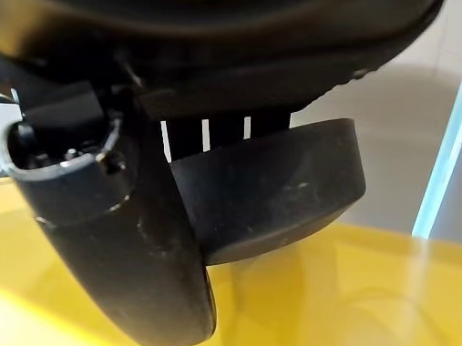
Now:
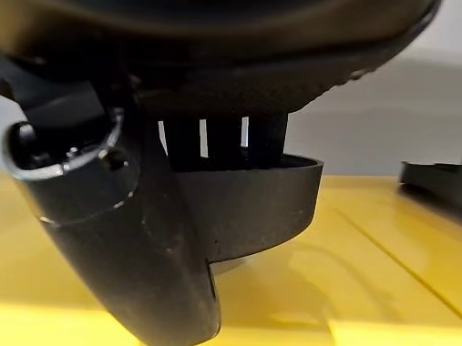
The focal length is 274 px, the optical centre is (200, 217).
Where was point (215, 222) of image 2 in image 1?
moved
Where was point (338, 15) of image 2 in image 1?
on the gripper
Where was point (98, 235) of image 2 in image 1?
on the gripper
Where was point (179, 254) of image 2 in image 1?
on the gripper
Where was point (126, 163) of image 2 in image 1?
on the gripper
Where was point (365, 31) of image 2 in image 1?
on the gripper
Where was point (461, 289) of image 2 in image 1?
out of view
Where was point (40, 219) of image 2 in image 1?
on the gripper
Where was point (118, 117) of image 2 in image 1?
on the gripper
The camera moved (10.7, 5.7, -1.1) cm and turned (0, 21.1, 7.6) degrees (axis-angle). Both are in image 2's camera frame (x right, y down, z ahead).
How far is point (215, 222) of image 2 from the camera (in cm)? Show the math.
Match in image 1: it moved, so can't triangulate
Depth by eye ~ 8.4 cm
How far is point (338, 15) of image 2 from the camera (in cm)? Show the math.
Match in image 1: it moves with the camera, so can't triangulate
Depth by eye ~ 4.7 cm
